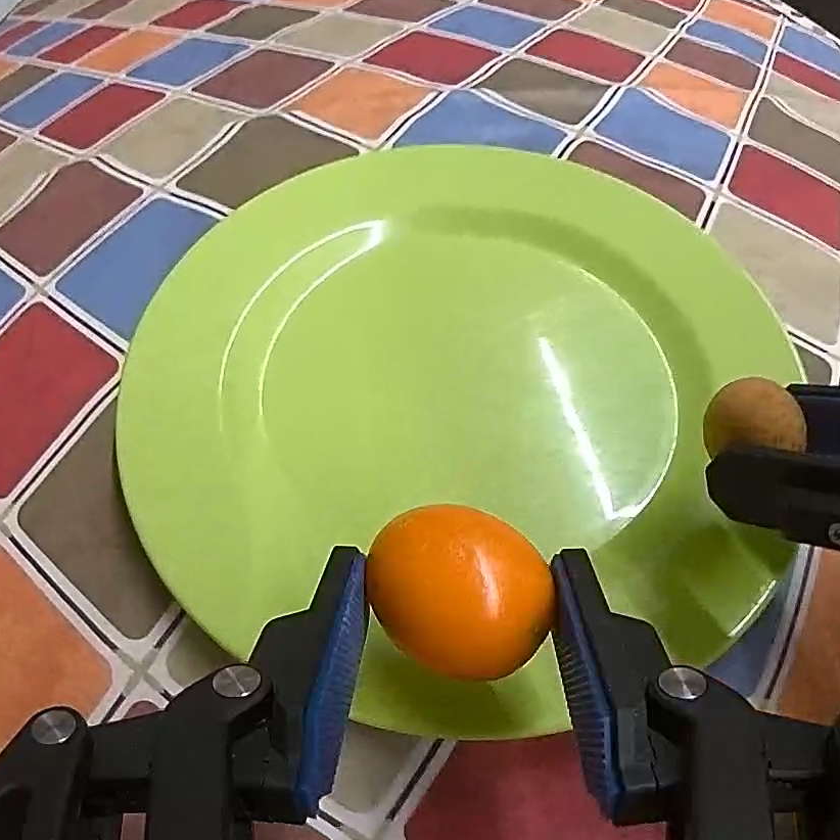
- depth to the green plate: 21.2 cm
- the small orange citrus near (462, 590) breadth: 3.6 cm
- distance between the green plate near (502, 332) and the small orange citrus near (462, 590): 12.2 cm
